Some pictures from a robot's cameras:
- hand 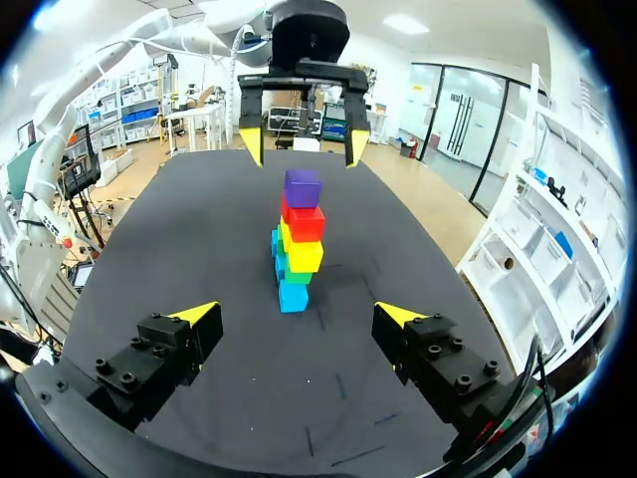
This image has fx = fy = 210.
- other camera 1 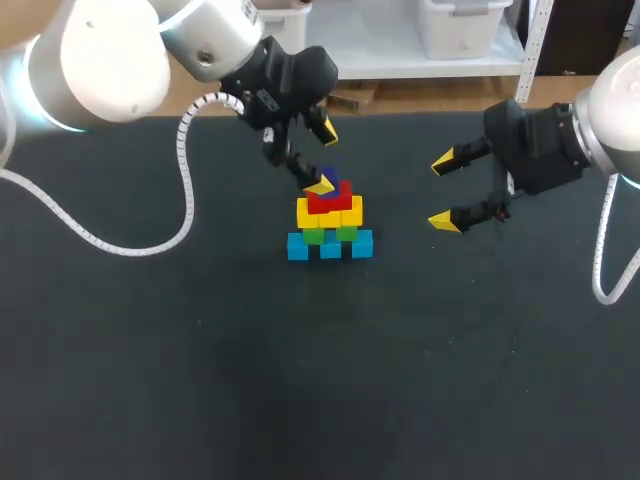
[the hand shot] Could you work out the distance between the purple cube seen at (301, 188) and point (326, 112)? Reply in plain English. Looks like 413.5 cm.
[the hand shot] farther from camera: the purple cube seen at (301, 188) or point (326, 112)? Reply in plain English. Point (326, 112) lies farther out.
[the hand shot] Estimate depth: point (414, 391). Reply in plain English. It's about 16.8 cm away.
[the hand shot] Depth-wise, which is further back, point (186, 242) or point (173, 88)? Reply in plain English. point (173, 88)
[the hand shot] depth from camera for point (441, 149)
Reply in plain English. 342.0 cm, roughly.
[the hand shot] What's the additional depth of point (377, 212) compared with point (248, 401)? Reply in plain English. by 30.5 cm
